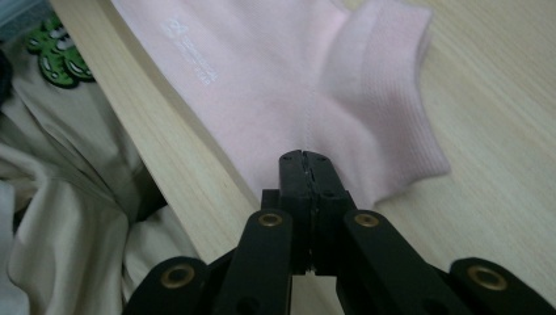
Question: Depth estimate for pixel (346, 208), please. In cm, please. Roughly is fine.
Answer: about 7 centimetres

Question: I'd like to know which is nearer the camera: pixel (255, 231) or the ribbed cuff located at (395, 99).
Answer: pixel (255, 231)

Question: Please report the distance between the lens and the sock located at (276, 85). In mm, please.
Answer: about 106 millimetres

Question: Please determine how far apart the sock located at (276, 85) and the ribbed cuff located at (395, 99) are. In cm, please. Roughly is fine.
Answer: about 5 centimetres

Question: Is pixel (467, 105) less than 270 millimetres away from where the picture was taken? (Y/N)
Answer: Y

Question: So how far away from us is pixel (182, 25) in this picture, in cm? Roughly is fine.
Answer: about 14 centimetres

